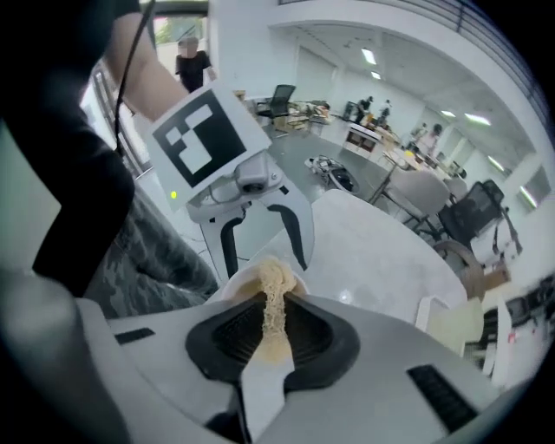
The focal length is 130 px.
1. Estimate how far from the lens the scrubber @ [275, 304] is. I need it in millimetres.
101
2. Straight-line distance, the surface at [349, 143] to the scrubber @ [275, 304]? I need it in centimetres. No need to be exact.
292
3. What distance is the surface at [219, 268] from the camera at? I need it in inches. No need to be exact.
6
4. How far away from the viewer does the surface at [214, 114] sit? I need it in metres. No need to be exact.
0.07
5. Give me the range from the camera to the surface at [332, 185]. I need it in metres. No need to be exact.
1.40
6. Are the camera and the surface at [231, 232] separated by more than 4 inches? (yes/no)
Yes
